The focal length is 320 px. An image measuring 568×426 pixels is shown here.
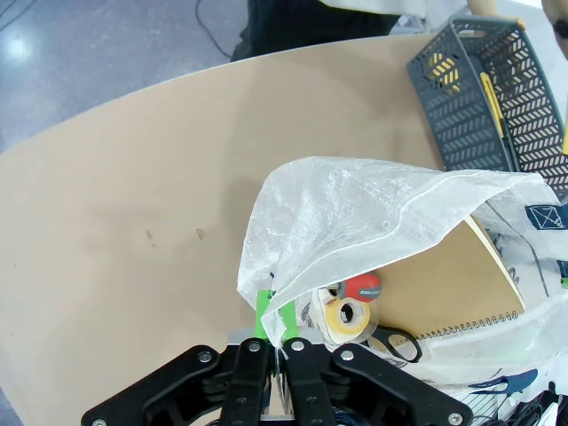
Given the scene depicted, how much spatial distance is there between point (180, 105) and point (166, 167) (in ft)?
0.266

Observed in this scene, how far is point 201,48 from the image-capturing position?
117.3 centimetres

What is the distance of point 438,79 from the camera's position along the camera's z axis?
390mm

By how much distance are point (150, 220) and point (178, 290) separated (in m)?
0.088

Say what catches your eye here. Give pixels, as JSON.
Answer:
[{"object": "yellow tape roll", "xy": [348, 315]}, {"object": "spiral notebook", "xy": [445, 284]}]

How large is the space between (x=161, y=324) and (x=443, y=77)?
48.9cm

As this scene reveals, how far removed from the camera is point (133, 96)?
344 millimetres

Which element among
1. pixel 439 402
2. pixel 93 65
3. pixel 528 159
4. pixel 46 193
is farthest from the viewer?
pixel 93 65

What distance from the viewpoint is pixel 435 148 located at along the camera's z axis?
45.7 cm

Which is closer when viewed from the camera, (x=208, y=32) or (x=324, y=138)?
(x=324, y=138)

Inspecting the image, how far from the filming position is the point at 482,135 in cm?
35.7

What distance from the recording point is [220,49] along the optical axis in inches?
46.92

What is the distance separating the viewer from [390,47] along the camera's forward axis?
1.454 feet

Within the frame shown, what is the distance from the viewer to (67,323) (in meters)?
0.313

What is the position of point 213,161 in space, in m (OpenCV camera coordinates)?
(-0.092, -0.082, 0.368)

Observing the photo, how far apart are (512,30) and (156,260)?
64.6 centimetres

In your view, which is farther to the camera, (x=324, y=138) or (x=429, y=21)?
(x=429, y=21)

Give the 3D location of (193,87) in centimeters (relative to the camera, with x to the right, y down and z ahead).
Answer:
(-12.2, -17.9, 36.3)
